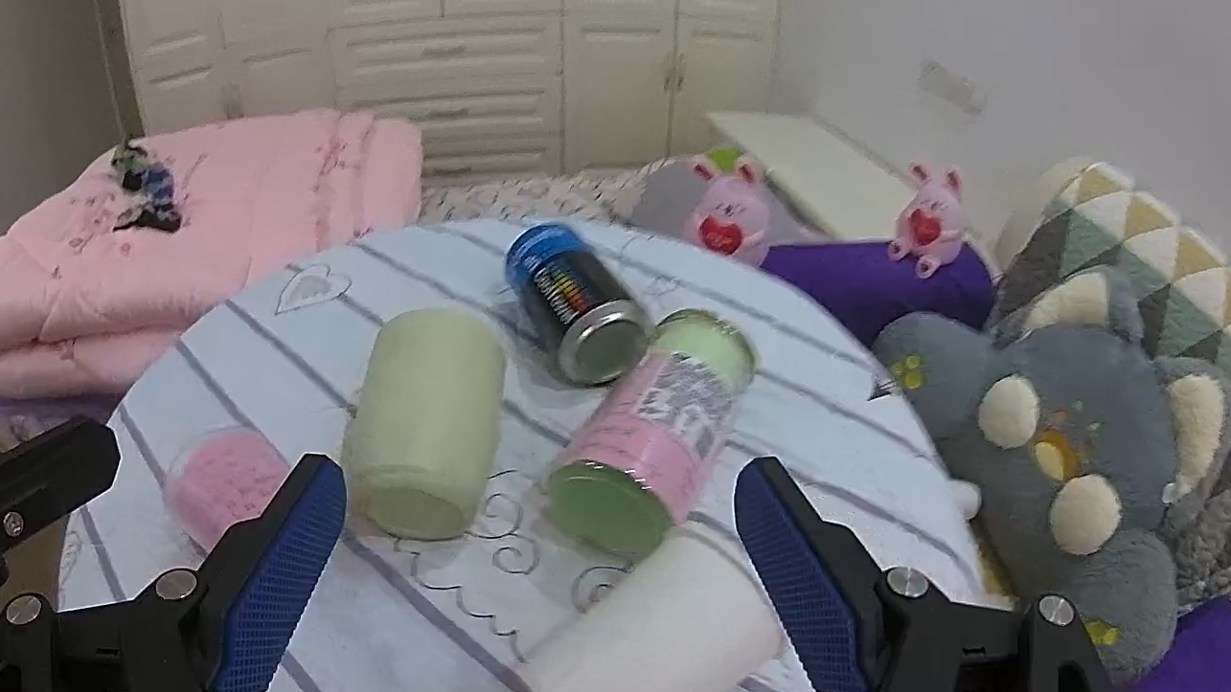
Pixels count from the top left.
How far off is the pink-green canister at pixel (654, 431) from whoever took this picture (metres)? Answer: I'd estimate 0.257 metres.
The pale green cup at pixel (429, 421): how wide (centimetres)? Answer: 7.5 centimetres wide.
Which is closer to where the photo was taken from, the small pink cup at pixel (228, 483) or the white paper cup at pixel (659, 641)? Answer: The white paper cup, it seems.
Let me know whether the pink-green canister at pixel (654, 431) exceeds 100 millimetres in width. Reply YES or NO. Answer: NO
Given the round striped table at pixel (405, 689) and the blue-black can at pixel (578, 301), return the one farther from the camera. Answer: The blue-black can sits farther back.
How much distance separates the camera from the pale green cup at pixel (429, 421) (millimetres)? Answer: Close to 272 millimetres.
